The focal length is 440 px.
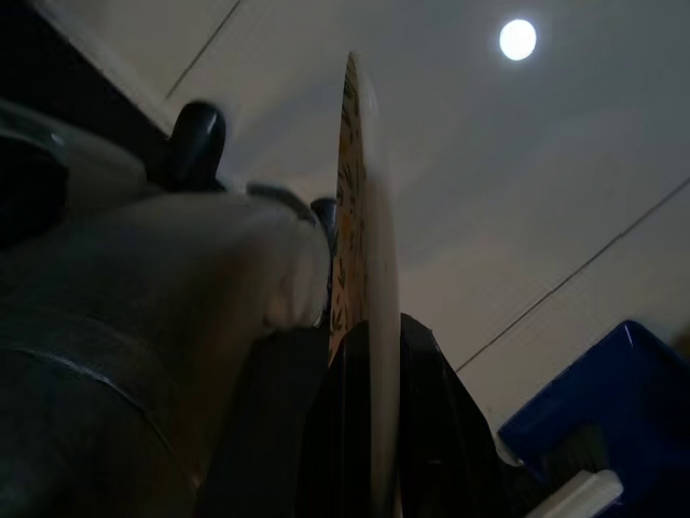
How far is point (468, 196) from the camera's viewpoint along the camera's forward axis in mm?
594

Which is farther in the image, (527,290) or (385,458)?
(527,290)

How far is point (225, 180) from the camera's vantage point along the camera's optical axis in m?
0.609

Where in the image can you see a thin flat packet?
[361, 237]

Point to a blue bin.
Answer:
(593, 410)

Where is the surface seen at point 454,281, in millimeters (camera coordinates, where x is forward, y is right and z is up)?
(622, 157, -40)

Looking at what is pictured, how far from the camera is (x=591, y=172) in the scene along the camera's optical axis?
0.575 meters

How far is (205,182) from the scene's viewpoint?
62.1 cm

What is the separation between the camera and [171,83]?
0.596m

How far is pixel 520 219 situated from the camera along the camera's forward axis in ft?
1.958

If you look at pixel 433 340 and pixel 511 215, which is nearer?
pixel 433 340

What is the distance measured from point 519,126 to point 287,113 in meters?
0.304

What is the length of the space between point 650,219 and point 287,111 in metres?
0.506

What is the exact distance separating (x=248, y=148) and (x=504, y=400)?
514 mm

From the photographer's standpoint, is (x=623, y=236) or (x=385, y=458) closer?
(x=385, y=458)

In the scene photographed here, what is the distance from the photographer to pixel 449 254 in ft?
2.012

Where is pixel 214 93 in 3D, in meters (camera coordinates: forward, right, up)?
(0.598, -0.178, 0.218)

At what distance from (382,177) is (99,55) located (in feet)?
2.227

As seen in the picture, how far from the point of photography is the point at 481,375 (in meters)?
0.641
